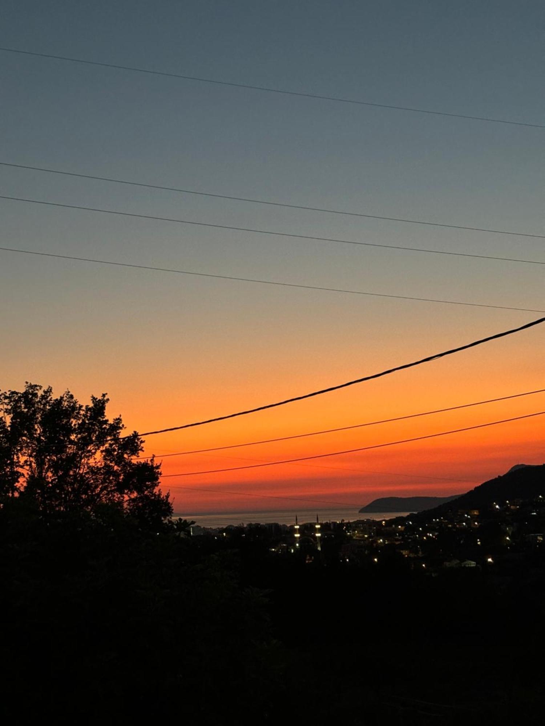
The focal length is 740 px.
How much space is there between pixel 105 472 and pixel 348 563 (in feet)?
39.6

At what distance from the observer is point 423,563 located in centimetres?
5706

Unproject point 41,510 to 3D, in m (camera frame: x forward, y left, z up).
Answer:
(10.51, 3.27, -2.09)

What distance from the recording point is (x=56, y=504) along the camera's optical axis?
3105 cm

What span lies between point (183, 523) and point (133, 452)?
2523cm

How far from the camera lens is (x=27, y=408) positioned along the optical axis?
34.0 meters

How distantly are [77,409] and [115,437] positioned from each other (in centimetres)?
221

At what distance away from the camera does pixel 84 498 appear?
32688mm

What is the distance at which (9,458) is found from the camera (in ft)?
105

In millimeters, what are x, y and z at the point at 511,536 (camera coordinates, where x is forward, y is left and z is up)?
(76312, -24477, -17803)

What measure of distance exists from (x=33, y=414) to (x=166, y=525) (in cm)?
2531

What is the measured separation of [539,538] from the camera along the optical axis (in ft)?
236

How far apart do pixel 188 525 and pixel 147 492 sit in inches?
978

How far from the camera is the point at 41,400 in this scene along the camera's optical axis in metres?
34.3

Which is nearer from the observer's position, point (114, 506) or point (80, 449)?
point (114, 506)

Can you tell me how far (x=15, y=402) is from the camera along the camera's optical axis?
1328 inches

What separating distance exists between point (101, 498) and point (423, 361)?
22.2 metres

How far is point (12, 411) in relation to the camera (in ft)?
110

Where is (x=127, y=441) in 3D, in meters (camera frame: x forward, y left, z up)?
(34.66, 6.76, -3.68)
